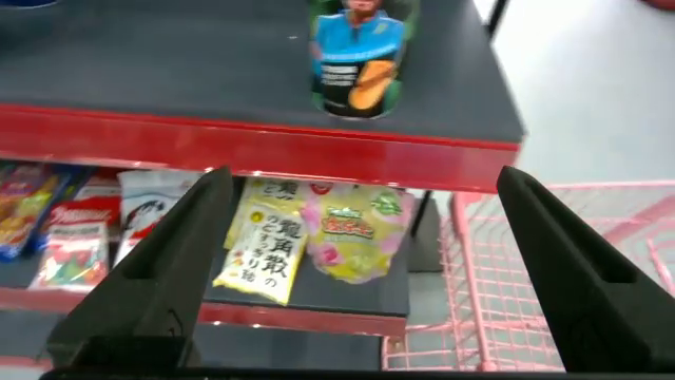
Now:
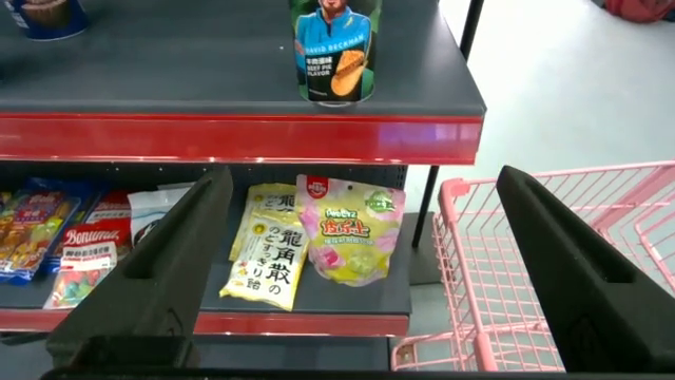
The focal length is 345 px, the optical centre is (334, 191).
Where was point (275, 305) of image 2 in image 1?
[270, 299]
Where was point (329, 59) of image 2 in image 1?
[351, 69]
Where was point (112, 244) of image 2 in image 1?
[102, 225]
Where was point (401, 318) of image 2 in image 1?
[398, 319]
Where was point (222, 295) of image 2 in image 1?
[215, 284]
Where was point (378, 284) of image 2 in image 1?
[376, 282]
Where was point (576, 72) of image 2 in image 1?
[592, 61]
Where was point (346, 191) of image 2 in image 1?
[352, 190]
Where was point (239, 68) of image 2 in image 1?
[244, 61]
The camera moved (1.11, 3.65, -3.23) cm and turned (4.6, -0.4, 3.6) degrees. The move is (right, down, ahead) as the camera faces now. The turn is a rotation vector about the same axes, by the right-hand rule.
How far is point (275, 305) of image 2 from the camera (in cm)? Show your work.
In image 1: (270, 299)
Lens distortion: small
Without the rotation = (270, 299) rotated by (-4.6, 0.4, -3.6) degrees = (279, 334)
Shift in y = 334 - 305 = 29 px
Pixels from centre = 334 - 191 = 143 px
Depth = (focal length · move down - pixels from centre · move ahead) / shift = (345 · 3.65 - 143 · (-3.23)) / 29 = (1259.25 - (-461.89)) / 29 = 1721.14 / 29 = 59.3 cm
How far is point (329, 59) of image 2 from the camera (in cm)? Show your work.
In image 1: (351, 69)
Lens distortion: small
Without the rotation = (351, 69) rotated by (-4.6, 0.4, -3.6) degrees = (346, 98)
Shift in y = 98 - 59 = 39 px
Pixels from centre = 98 - 191 = -93 px
Depth = (focal length · move down - pixels from centre · move ahead) / shift = (345 · 3.65 - (-93) · (-3.23)) / 39 = (1259.25 - 300.39) / 39 = 958.86 / 39 = 24.6 cm
